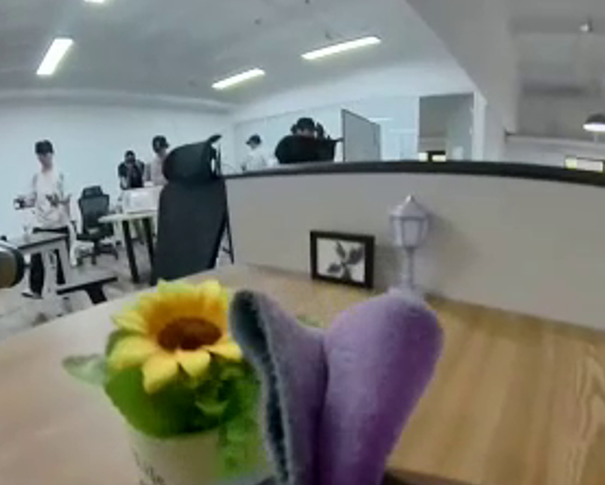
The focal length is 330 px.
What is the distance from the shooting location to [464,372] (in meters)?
0.34

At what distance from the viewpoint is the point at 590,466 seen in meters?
0.18

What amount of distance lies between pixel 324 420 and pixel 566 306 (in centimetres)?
57.9

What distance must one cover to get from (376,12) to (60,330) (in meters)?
4.90

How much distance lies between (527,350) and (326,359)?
434 mm

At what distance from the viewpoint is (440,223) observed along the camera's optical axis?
0.57 m

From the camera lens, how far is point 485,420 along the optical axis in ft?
0.85

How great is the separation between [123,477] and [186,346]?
170mm

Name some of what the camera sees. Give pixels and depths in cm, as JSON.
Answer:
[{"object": "cloth", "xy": [343, 431], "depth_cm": 7.5}, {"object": "plant", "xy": [175, 365], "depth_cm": 13.3}]

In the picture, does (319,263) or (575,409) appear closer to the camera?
(575,409)

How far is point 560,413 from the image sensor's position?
0.810ft

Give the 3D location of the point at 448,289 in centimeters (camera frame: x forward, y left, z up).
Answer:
(57.9, -27.6, -8.3)

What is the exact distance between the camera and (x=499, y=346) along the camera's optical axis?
15.60 inches

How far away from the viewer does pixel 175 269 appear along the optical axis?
120.1 centimetres

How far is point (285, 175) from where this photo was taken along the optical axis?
785mm

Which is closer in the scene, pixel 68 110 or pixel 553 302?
pixel 553 302

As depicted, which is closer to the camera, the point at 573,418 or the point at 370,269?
the point at 573,418

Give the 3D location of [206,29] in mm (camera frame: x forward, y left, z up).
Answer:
(4397, 1385, 3072)
